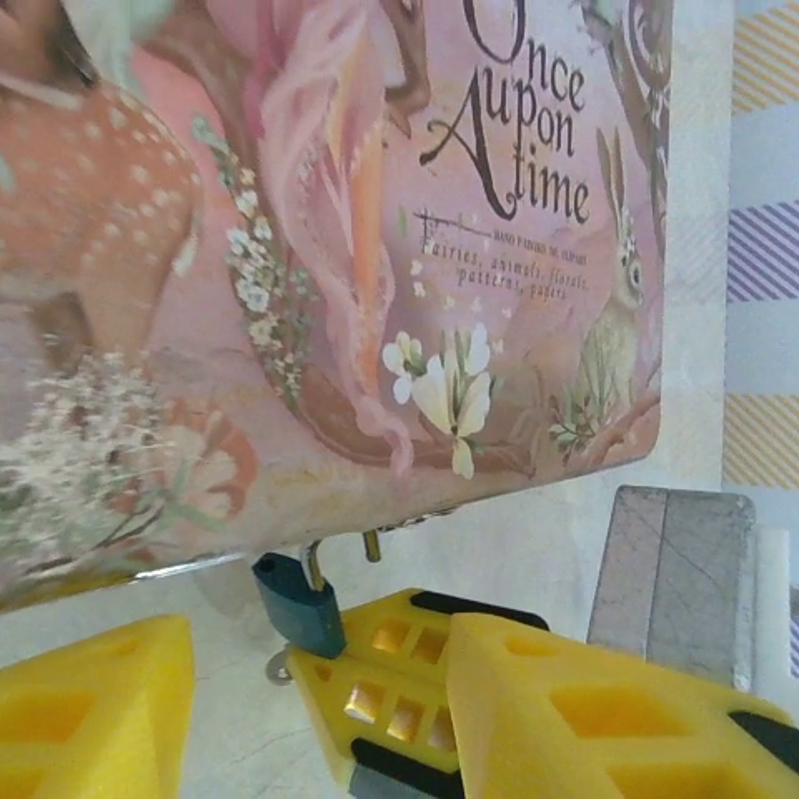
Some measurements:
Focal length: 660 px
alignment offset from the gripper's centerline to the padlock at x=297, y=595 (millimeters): 5 left / 44 down
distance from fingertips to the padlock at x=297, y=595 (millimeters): 74
